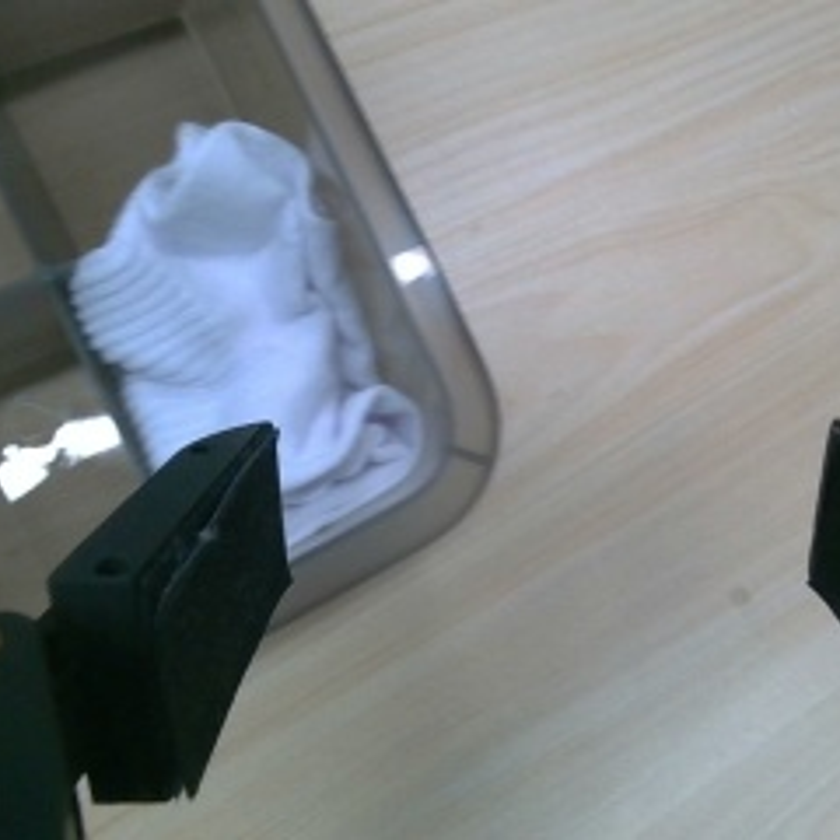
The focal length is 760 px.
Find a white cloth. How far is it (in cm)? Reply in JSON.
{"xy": [215, 306], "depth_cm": 16.1}
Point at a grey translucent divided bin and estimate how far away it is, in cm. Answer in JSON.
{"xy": [15, 92], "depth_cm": 20.3}
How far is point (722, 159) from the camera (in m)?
0.25
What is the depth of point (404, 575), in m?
0.21
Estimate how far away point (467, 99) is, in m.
0.23
